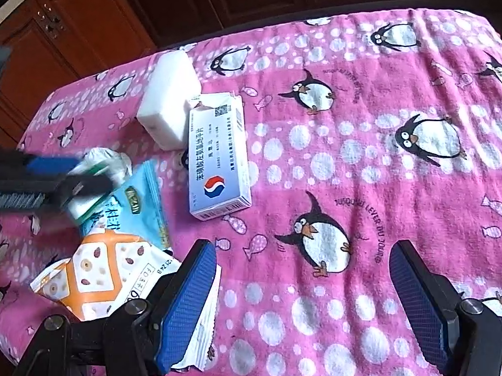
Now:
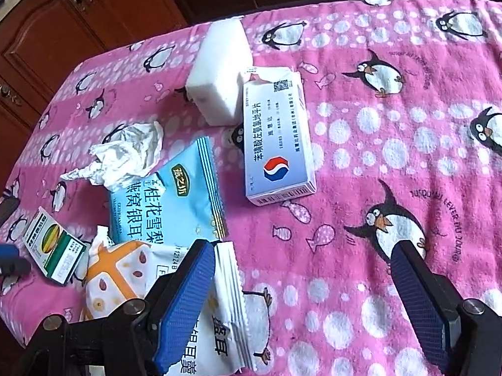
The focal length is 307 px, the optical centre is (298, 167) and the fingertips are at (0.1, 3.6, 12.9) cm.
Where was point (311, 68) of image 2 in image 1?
[251, 91]
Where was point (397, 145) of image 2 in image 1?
[324, 158]
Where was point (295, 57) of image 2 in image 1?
[238, 82]
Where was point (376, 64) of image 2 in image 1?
[310, 82]
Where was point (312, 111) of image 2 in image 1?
[250, 132]
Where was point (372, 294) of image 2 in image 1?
[300, 295]
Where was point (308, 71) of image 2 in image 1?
[248, 94]
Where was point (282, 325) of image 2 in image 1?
[224, 325]
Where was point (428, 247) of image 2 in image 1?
[351, 251]
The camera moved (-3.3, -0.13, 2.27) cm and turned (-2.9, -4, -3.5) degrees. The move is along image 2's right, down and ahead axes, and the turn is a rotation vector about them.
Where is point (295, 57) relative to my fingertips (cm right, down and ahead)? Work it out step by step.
Same point in image 1: (238, 82)
Lens distortion: too large to triangulate
Depth by eye ≈ 28.7 cm
Right of the camera ≈ -0.3 cm
Down from the camera ≈ -10.7 cm
Offset = (right, down, depth) − fingertips = (-0.3, -10.7, 28.7) − (0.1, 3.6, 12.9) = (-0.4, -14.3, 15.8) cm
Between the fingers? no
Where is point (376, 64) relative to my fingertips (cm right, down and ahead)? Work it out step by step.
Same point in image 1: (310, 82)
Lens distortion: too large to triangulate
Depth by eye ≈ 25.2 cm
Right of the camera ≈ 6.9 cm
Down from the camera ≈ -9.0 cm
Offset = (right, down, depth) − fingertips = (6.9, -9.0, 25.2) − (0.1, 3.6, 12.9) = (6.8, -12.6, 12.3) cm
Between the fingers? no
